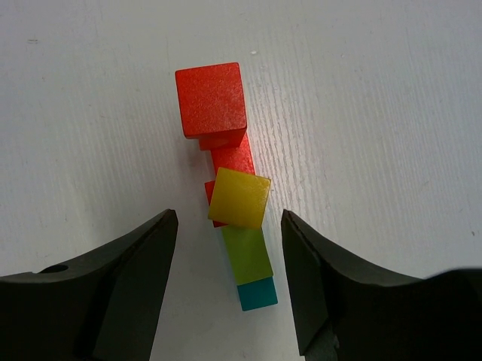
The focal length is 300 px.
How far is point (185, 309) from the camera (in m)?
0.210
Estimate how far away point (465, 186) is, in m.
0.215
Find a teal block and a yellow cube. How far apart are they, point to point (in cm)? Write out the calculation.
Teal block: at (258, 293), depth ~ 19.9 cm
Yellow cube: at (239, 193), depth ~ 13.6 cm
Gap in the image plane ~ 7.1 cm
Depth gap = 19.9 - 13.6 = 6.3 cm
Distance = sqrt(gap in the image plane**2 + depth gap**2) = sqrt(7.1**2 + 6.3**2) = 9.5 cm
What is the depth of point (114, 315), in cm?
7.7
